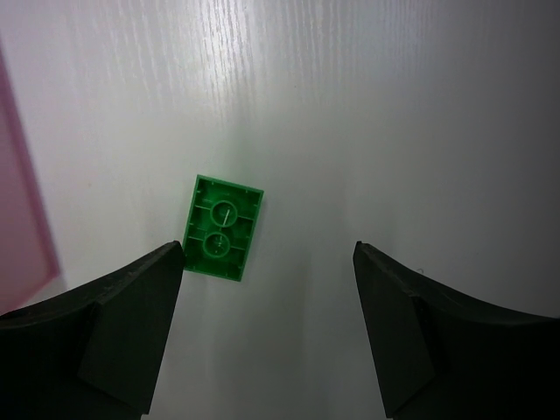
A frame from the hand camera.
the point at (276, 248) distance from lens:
19.0 centimeters
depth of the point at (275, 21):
16.2 centimeters
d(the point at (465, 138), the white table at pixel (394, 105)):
4.4 centimeters
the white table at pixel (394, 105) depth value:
17.5 centimeters
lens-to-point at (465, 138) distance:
18.2 centimeters
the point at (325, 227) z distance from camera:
18.9 centimeters
